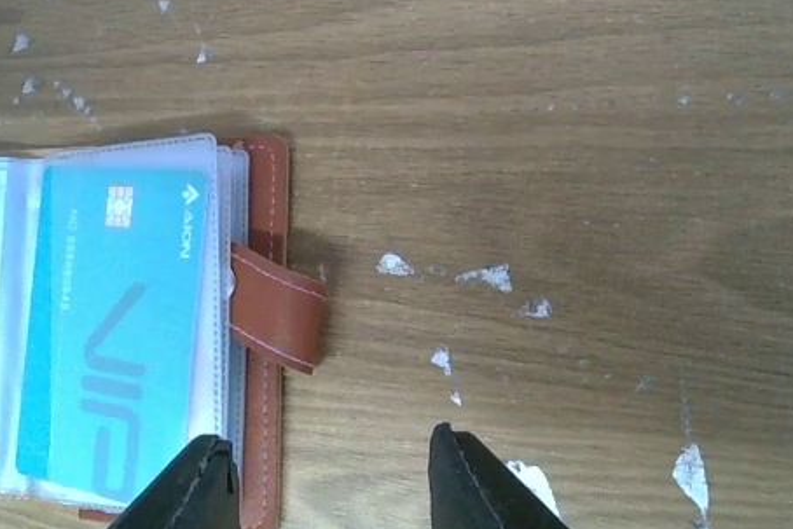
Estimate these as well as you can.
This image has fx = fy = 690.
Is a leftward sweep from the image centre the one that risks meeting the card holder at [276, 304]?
yes
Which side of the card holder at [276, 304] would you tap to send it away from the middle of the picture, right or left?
right
